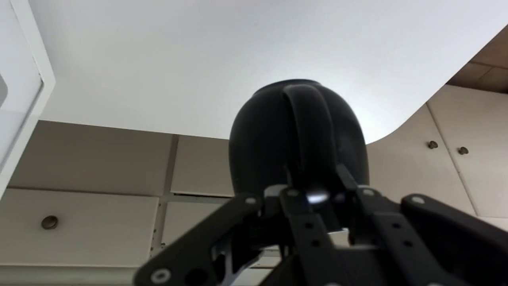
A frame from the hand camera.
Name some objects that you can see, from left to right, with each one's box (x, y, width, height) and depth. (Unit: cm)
white drawer cabinet: [0, 189, 158, 78], 60.2 cm
white drawer cabinet: [9, 121, 162, 75], 68.0 cm
white drawer cabinet: [162, 196, 186, 71], 71.0 cm
white drawer cabinet: [171, 136, 63, 61], 76.9 cm
white cupboard: [171, 105, 304, 109], 99.1 cm
white drawer cabinet: [367, 105, 108, 109], 99.1 cm
white drawer cabinet: [429, 86, 79, 132], 113.1 cm

